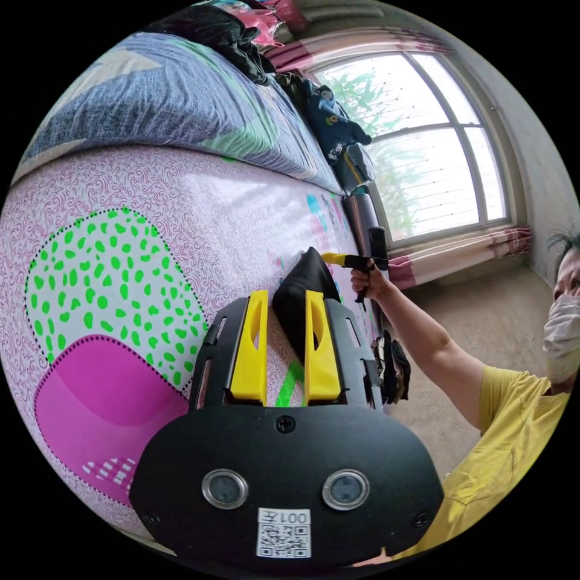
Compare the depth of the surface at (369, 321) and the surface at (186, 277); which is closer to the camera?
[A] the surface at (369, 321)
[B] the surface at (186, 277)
B
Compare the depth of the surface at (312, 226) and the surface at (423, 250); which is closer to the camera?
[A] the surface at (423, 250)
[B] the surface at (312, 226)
B
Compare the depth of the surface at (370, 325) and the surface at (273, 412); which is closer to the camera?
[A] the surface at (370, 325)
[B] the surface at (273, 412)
B
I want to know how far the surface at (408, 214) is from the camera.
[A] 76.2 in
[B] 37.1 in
A
